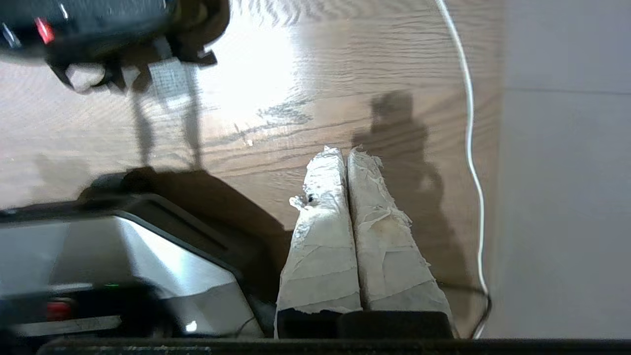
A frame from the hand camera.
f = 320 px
Could you estimate how far the spot at pixel (x=277, y=61) is from the camera in inches? A rough figure will do.
Around 23 inches.
What depth would a depth sensor at the camera report for the spot at pixel (x=327, y=122) in inches? A rough figure will do.
Around 24 inches.
Measured from the camera, is the spot at pixel (x=233, y=195) farther than the spot at pixel (x=255, y=24)?
Yes.
How far does the camera sit from the spot at pixel (x=88, y=281) in inches? A rough figure will do.
Around 16 inches.
Looking at this photo, what's the depth of the spot at pixel (x=191, y=194) in inches? A rough figure will do.
Around 25 inches.
Depth of the spot at pixel (x=152, y=95) from the viewer in inches? A rough figure will do.
Around 23 inches.
